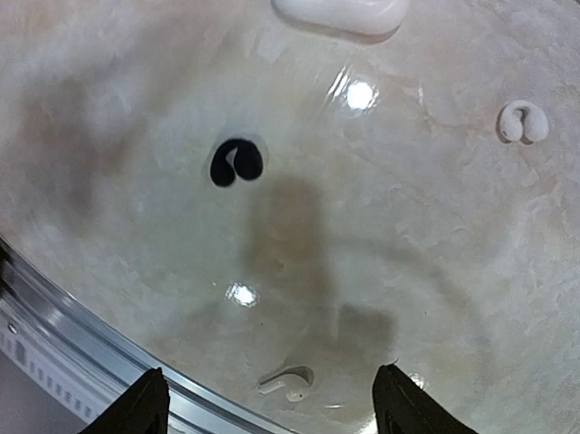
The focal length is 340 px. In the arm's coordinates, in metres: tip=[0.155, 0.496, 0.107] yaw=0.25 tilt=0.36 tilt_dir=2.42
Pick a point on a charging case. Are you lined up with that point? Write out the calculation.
Charging case: at (365, 7)
Spot straight below the gripper: (302, 291)
Error right in the picture ≈ 0.034 m
Error up in the picture ≈ 0.139 m
Picture right, in the arm's axes = (cos(yaw), sin(yaw)) = (cos(0.25), sin(0.25)) = (0.969, 0.247)
Picture up, in the arm's axes = (-sin(yaw), cos(yaw)) = (-0.247, 0.969)
Move = error right × picture right + error up × picture up = 0.034 × (0.969, 0.247) + 0.139 × (-0.247, 0.969) = (-0.001, 0.143) m
Goal = tip + move = (0.155, 0.496) + (-0.001, 0.143) = (0.154, 0.639) m
Distance to move = √((-0.001)² + 0.143²) = 0.143 m
Lined up (within 0.02 m)? 0.143 ≥ 0.02, so no
